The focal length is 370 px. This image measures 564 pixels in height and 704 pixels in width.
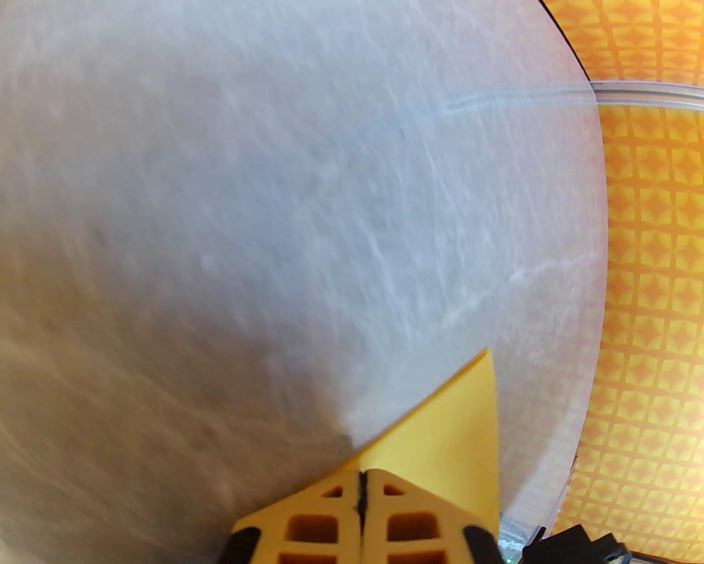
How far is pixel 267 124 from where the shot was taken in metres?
0.065

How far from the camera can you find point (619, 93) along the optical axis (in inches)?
16.34

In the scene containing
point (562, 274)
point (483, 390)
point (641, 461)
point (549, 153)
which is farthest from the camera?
point (641, 461)

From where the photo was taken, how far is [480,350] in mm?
141

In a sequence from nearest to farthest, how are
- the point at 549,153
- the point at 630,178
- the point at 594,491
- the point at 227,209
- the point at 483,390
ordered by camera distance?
the point at 227,209
the point at 483,390
the point at 549,153
the point at 630,178
the point at 594,491

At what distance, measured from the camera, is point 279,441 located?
0.076 m

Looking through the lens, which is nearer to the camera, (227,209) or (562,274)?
(227,209)

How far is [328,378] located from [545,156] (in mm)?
191

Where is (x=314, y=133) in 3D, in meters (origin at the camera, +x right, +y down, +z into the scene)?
(-0.008, -0.035, 0.073)

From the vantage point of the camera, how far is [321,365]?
8.3 cm

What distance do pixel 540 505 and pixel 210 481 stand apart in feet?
1.564

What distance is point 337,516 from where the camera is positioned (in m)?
0.067

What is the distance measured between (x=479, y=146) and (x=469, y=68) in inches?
1.30

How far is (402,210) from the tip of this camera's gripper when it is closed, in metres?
0.071

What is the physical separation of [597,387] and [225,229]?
2.460ft

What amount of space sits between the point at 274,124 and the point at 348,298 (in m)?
0.042

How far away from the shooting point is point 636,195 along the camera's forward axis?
1.529 ft

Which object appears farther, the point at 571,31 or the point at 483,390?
the point at 571,31

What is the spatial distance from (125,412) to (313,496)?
1.76 inches

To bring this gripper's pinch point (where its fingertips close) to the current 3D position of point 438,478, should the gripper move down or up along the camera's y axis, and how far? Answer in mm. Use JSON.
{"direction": "down", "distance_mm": 27}

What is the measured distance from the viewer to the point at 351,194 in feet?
0.272

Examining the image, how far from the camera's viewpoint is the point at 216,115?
0.189 feet

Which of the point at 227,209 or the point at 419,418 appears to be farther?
the point at 419,418

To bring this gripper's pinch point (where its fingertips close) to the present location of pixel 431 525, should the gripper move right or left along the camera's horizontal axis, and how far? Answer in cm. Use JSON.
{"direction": "right", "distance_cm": 2.2}

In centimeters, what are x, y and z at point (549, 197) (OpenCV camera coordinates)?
(12.1, -6.0, 19.4)

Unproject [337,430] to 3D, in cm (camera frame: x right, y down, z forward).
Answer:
(-0.3, 3.4, 8.9)

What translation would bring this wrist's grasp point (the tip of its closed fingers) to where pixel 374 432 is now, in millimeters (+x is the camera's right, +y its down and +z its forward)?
(12, -7, 8)
